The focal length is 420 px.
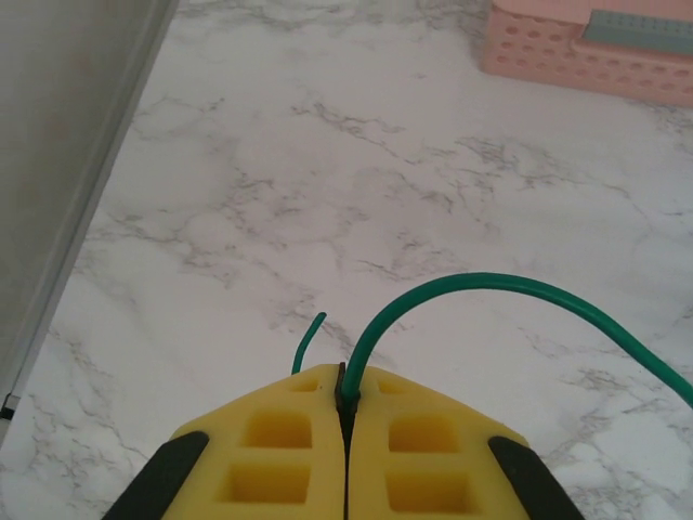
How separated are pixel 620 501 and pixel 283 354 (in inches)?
9.47

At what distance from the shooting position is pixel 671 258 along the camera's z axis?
0.297 metres

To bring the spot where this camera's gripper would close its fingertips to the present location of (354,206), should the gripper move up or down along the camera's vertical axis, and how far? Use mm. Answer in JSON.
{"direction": "up", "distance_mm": 71}

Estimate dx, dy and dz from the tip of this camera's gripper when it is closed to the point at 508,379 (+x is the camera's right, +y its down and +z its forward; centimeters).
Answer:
(11.2, 5.3, 19.5)

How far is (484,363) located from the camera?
29.4cm

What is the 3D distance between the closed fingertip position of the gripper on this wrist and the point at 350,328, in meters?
0.216

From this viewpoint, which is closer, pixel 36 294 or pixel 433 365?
pixel 433 365

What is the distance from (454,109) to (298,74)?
0.137 m

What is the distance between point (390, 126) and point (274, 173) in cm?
10.2

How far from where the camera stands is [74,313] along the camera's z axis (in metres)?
0.336

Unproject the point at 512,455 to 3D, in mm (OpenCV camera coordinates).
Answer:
(24, 28, 60)

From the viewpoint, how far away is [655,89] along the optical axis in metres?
0.307

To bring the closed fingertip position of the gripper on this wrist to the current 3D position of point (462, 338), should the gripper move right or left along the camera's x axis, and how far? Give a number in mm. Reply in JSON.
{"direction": "right", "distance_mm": 83}

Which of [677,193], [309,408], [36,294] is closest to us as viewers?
[309,408]

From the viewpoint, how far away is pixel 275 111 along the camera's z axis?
1.179ft

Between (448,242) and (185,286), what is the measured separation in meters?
0.206

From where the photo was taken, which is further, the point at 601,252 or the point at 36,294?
the point at 36,294

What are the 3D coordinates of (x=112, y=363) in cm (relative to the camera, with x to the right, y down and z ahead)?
(-17.9, 8.0, 32.3)

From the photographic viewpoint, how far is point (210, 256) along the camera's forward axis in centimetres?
33.5

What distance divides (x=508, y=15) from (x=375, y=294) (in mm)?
208

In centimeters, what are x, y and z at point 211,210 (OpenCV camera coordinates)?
(-10.8, -3.9, 34.4)

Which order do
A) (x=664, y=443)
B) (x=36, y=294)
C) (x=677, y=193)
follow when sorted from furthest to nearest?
(x=36, y=294) → (x=677, y=193) → (x=664, y=443)

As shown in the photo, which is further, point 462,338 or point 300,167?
point 300,167

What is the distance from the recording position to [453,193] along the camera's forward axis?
0.326 metres

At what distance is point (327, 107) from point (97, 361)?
0.273 metres

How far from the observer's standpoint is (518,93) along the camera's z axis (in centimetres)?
33.9

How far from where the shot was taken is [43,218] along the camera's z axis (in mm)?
363
